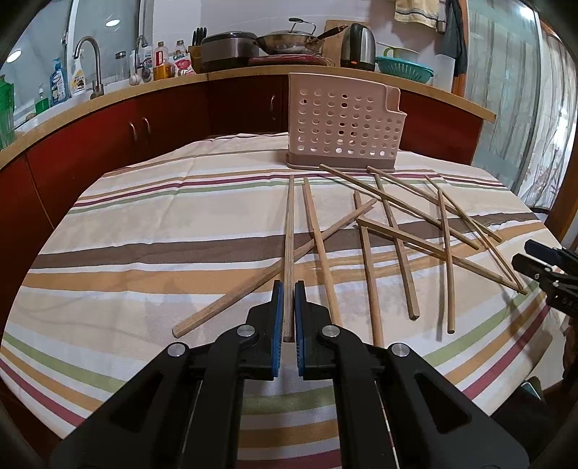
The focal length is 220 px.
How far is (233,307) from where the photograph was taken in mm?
150

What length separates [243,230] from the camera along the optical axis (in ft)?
0.704

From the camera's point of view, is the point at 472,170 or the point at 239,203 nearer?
the point at 239,203

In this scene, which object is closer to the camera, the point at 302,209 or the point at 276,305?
the point at 276,305

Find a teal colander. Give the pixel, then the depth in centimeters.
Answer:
(405,69), 66.4 centimeters

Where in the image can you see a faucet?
(98,88)

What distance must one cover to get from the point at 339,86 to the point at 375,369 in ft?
1.004

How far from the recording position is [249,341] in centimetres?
7.4

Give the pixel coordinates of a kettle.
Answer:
(358, 47)

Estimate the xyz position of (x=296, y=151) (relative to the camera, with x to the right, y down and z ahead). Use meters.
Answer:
(0.011, -0.121, 0.316)

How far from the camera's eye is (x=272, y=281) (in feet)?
0.555

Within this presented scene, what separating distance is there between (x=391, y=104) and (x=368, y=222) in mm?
244

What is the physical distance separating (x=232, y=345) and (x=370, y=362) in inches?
1.87

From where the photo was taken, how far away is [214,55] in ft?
2.540

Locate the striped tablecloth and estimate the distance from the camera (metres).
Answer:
[145,224], 0.219 metres

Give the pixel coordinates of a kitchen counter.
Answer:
(325, 72)

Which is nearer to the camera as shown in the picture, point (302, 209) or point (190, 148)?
point (302, 209)

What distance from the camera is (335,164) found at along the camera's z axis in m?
0.326

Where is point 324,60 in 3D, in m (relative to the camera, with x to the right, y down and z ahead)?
(0.185, -0.882, 0.874)

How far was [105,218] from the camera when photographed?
0.228 m

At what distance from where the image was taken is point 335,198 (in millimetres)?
264

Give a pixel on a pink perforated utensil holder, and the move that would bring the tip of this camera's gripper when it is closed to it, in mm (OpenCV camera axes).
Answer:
[343, 123], offset (79, -192, 154)

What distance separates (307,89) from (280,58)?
699 millimetres
